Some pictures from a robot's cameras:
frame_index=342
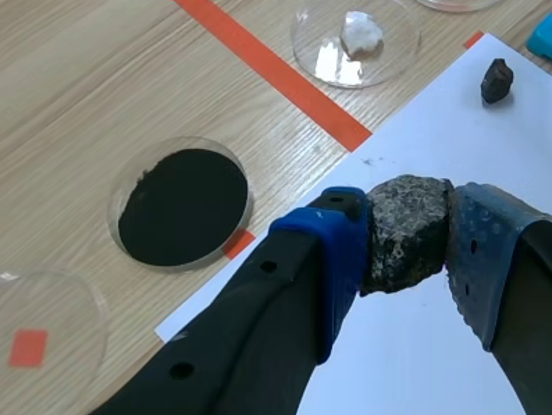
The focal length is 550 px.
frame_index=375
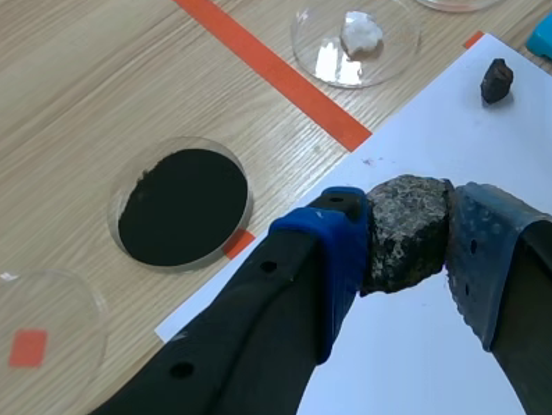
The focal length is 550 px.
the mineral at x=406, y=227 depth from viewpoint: 137 mm
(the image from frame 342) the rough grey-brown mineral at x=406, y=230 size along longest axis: 30 mm
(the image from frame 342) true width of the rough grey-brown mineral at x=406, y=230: 20 mm
